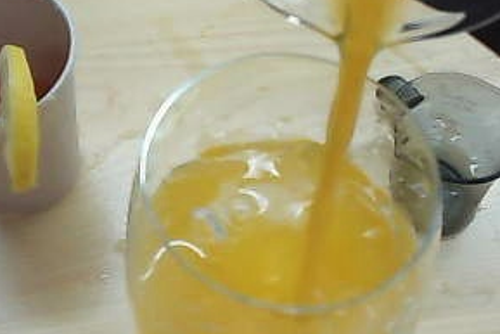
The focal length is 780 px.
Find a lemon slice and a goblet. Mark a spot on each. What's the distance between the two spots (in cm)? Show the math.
Lemon slice: at (19, 116), depth ≈ 27.0 cm
Goblet: at (279, 248), depth ≈ 19.3 cm
Offset across the image ≈ 9.0 cm
Depth offset = 27.0 − 19.3 = 7.7 cm
Total distance = √(offset across the image² + depth offset²) = √(9.0² + 7.7²) = 11.8 cm
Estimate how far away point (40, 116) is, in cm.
30.9
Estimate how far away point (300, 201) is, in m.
0.197
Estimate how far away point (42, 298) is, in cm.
35.7
